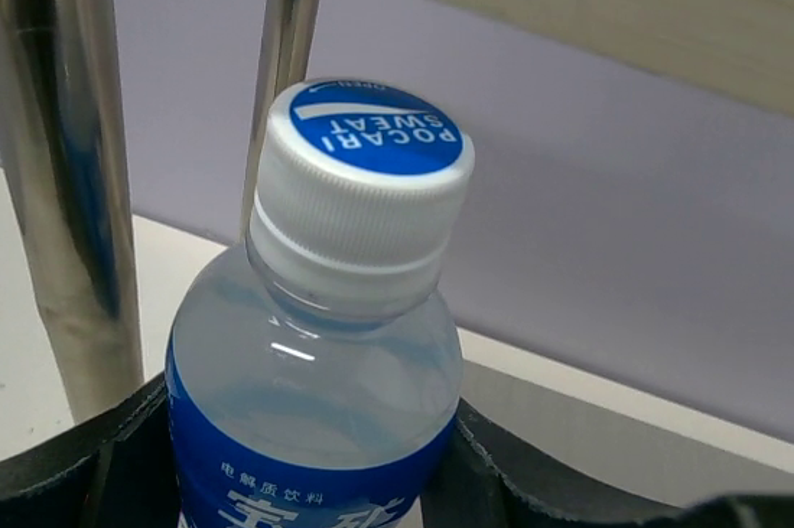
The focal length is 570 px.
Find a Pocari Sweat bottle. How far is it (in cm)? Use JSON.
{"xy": [313, 359], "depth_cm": 9.6}
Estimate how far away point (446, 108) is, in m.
0.36
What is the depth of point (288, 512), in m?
0.10
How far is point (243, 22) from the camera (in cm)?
36.2
